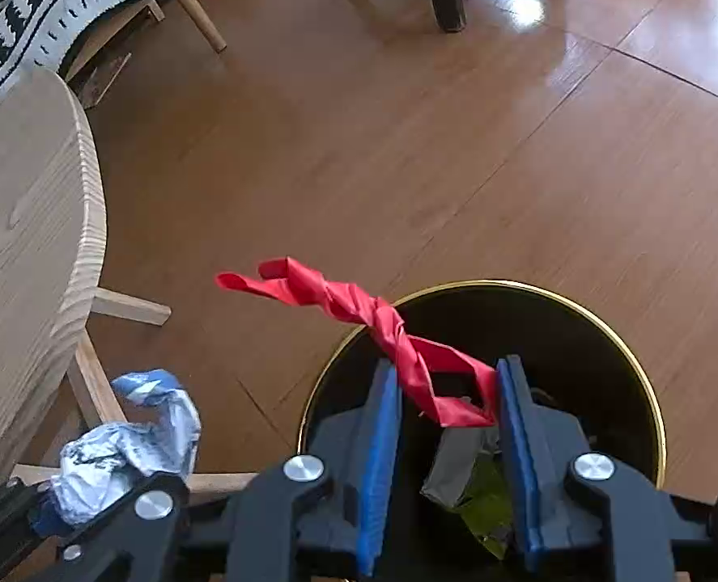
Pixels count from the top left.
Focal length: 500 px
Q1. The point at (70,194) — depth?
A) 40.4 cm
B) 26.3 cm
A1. B) 26.3 cm

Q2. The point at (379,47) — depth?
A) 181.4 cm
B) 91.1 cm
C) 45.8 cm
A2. B) 91.1 cm

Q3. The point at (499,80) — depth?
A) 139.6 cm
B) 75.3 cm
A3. B) 75.3 cm

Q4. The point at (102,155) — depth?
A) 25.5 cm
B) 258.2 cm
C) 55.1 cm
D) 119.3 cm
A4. D) 119.3 cm

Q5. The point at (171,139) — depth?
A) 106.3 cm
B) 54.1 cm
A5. A) 106.3 cm

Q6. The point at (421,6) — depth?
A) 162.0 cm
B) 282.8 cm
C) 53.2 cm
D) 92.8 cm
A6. D) 92.8 cm

